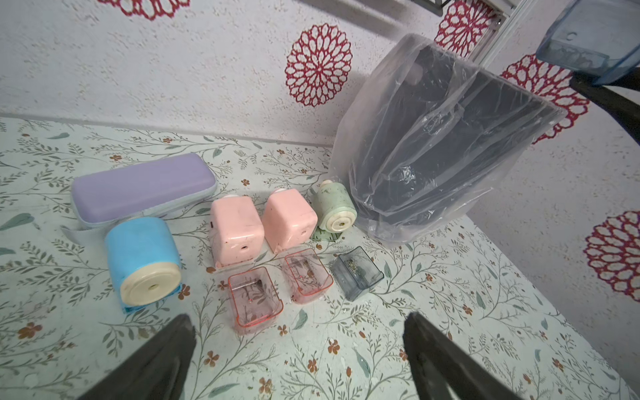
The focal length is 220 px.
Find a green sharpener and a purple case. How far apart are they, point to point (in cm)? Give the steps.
Green sharpener: pixel (334, 208), depth ~ 33.4 cm
Purple case: pixel (141, 186), depth ~ 29.1 cm
Gap in the image plane ~ 25.6 cm
Depth gap = 33.4 - 29.1 = 4.3 cm
Total distance = sqrt(gap in the image plane**2 + depth gap**2) = sqrt(25.6**2 + 4.3**2) = 26.0 cm
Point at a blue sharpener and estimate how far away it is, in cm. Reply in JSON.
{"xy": [141, 256], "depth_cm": 19.7}
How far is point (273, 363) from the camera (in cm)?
24.7
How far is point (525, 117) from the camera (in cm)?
24.7
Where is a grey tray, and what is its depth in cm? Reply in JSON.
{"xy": [356, 271], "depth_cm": 35.9}
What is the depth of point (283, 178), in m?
0.462
